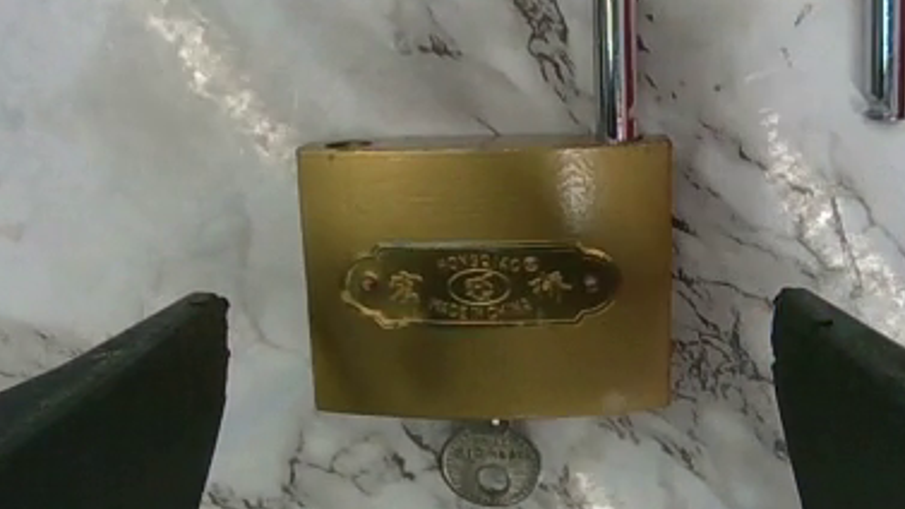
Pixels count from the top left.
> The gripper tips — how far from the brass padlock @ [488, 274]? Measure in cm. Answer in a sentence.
It's 1.9 centimeters.
